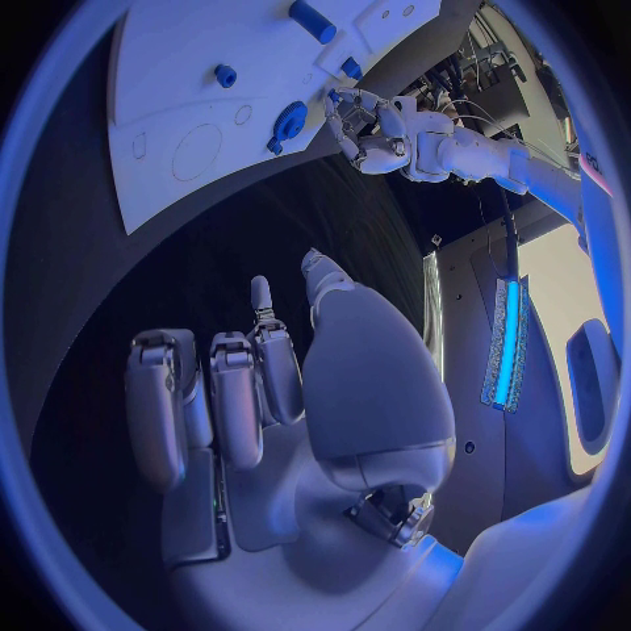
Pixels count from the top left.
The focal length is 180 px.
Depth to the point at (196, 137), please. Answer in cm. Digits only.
11.9

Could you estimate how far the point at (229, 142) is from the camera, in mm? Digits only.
163

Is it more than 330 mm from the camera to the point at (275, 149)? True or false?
False.

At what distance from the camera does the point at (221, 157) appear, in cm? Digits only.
17.4

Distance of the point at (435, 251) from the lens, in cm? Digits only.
263.6

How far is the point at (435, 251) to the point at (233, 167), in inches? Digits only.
136.4

